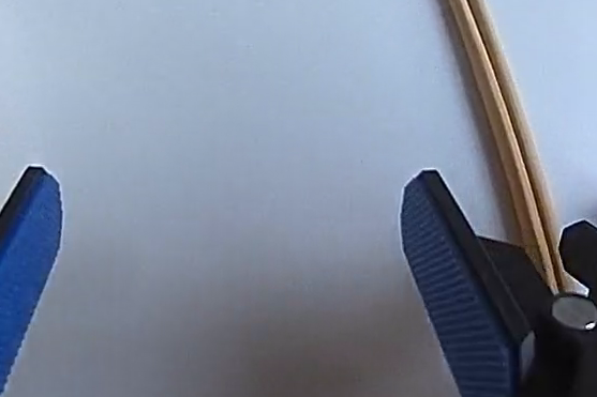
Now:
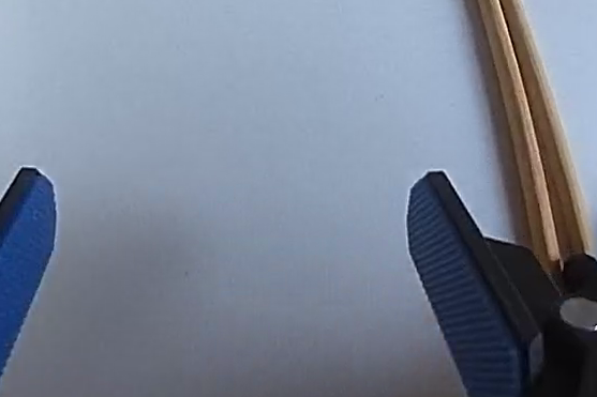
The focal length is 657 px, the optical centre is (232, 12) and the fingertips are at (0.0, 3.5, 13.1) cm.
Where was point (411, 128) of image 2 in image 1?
[401, 136]
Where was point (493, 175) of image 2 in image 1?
[481, 178]
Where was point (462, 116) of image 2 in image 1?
[449, 126]
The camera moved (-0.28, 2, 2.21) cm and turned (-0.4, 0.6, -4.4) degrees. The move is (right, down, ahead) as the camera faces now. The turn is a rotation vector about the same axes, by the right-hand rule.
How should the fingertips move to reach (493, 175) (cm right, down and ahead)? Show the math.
Match in image 1: (481, 178)
Lens distortion: too large to triangulate
Estimated depth ≈ 17.5 cm
Right of the camera ≈ 7.5 cm
Down from the camera ≈ 4.7 cm
Offset = (right, down, depth) − fingertips = (7.5, 4.7, 17.5) − (0.0, 3.5, 13.1) = (7.5, 1.2, 4.4) cm
Would the fingertips close on that exact spot? no
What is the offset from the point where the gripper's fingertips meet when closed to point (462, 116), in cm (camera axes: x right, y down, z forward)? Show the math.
Match in image 1: (449, 126)
Lens distortion: too large to triangulate
Estimated depth ≈ 18.4 cm
Right of the camera ≈ 6.8 cm
Down from the camera ≈ 3.1 cm
Offset = (right, down, depth) − fingertips = (6.8, 3.1, 18.4) − (0.0, 3.5, 13.1) = (6.8, -0.4, 5.3) cm
Would the fingertips close on that exact spot? no
